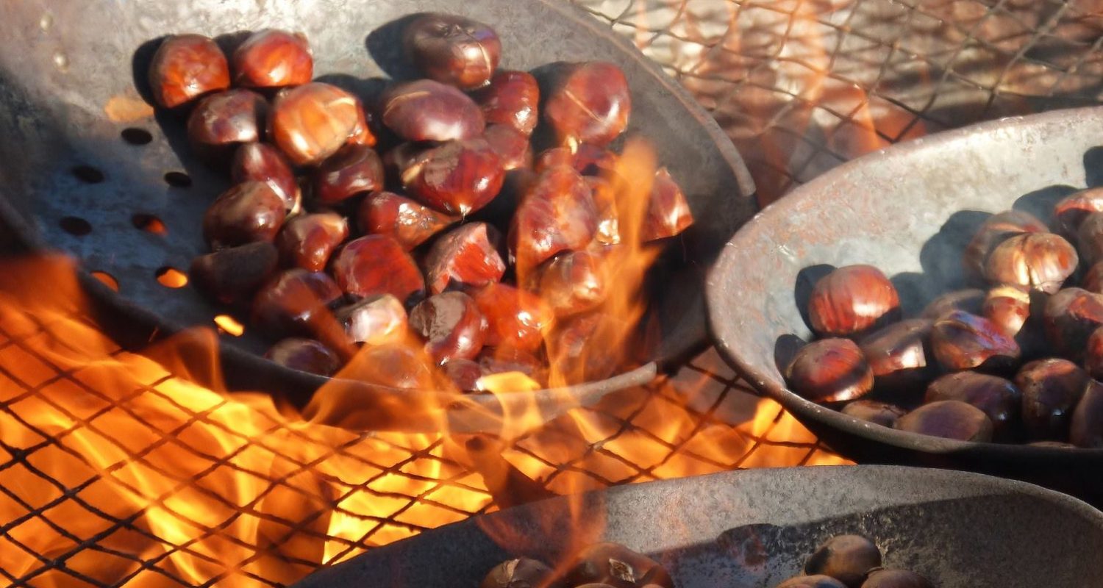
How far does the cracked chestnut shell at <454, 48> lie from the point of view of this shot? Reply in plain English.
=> Maybe 24.2 in.
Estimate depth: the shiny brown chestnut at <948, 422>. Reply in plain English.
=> Roughly 18.8 in.
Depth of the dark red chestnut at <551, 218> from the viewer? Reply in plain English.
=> Somewhere near 22.5 in.
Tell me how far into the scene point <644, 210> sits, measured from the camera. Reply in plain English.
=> It's 23.5 in away.
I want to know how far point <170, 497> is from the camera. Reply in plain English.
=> 20.7 in, roughly.
